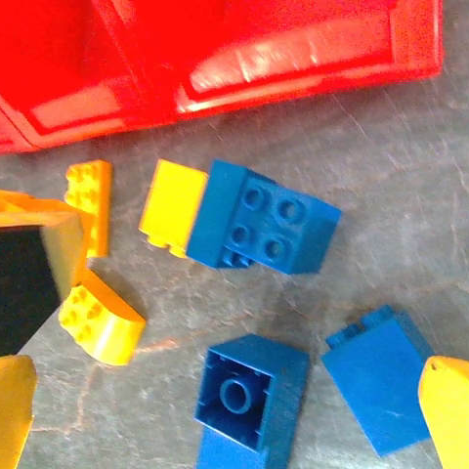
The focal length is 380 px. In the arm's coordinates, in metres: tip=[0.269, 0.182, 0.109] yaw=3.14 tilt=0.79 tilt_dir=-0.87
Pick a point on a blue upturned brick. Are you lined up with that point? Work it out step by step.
Blue upturned brick: at (248, 396)
Going straight down, the gripper lands at: (323, 337)
Error right in the image ≈ -0.025 m
Error up in the image ≈ -0.022 m
Image right, in the arm's axes = (cos(yaw), sin(yaw)) = (cos(3.14), sin(3.14)) = (-1.000, 0.002)
Image up, in the arm's axes = (-sin(yaw), cos(yaw)) = (-0.002, -1.000)
Move = error right × image right + error up × image up = -0.025 × (-1.000, 0.002) + (-0.022) × (-0.002, -1.000) = (0.025, 0.022) m
New position = tip + move = (0.269, 0.182) + (0.025, 0.022) = (0.294, 0.204) m
Length of the move = √(0.025² + 0.022²) = 0.033 m
Lined up (within 0.02 m)? 0.033 ≥ 0.02, so no
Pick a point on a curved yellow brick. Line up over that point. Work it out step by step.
Curved yellow brick: at (102, 318)
Going straight down, the gripper lands at: (323, 337)
Error right in the image ≈ -0.134 m
Error up in the image ≈ 0.001 m
Image right, in the arm's axes = (cos(yaw), sin(yaw)) = (cos(3.14), sin(3.14)) = (-1.000, 0.002)
Image up, in the arm's axes = (-sin(yaw), cos(yaw)) = (-0.002, -1.000)
Move = error right × image right + error up × image up = -0.134 × (-1.000, 0.002) + 0.001 × (-0.002, -1.000) = (0.134, -0.001) m
New position = tip + move = (0.269, 0.182) + (0.134, -0.001) = (0.403, 0.181) m
Length of the move = √(0.134² + (-0.001)²) = 0.134 m
Lined up to begin with (within 0.02 m)? 0.134 ≥ 0.02, so no
